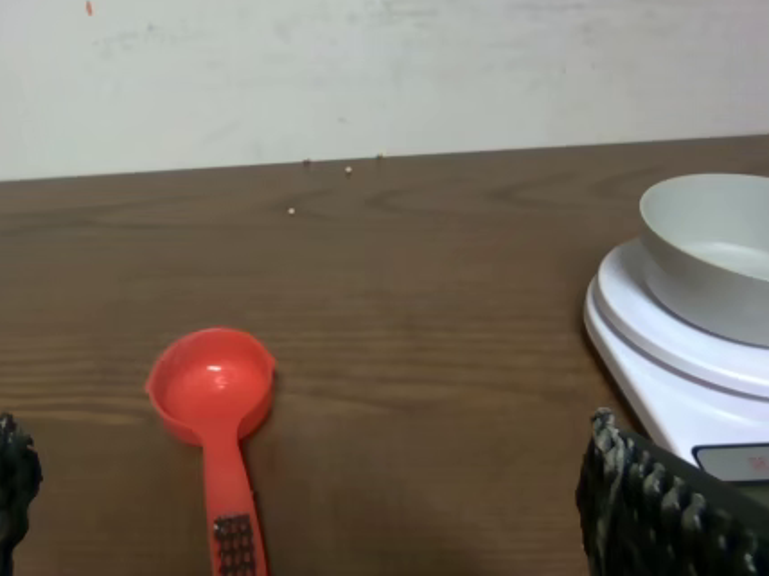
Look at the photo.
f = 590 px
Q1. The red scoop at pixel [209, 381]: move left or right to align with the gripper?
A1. Right.

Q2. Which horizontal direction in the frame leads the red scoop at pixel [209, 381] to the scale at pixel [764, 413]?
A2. Right.

